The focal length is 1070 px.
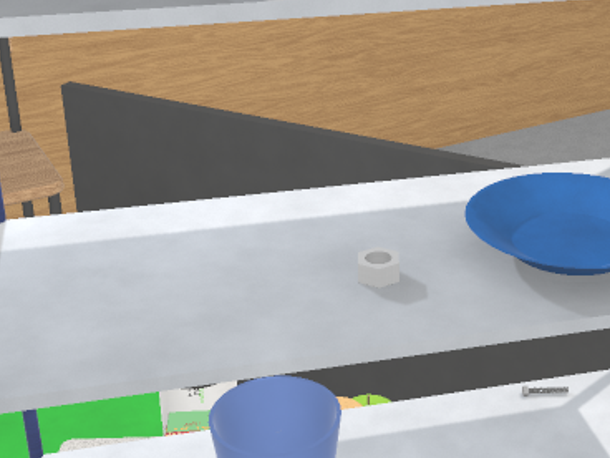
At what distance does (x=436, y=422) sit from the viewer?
0.88 metres

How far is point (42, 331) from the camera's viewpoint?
64.2 cm

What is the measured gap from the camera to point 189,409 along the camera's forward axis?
1.05 m

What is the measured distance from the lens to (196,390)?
3.419ft

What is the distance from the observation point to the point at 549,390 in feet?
2.95

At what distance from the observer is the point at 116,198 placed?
65.71 inches

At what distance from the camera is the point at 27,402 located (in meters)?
0.59

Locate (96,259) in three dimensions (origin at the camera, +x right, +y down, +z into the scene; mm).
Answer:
(-135, 19, 717)

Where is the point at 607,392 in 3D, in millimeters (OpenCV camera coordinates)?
(256, 139, 902)

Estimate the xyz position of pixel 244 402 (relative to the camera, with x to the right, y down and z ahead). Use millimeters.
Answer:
(-41, 119, 757)

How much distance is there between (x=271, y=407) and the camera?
0.77 m

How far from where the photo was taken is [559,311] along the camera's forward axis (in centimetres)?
63.7
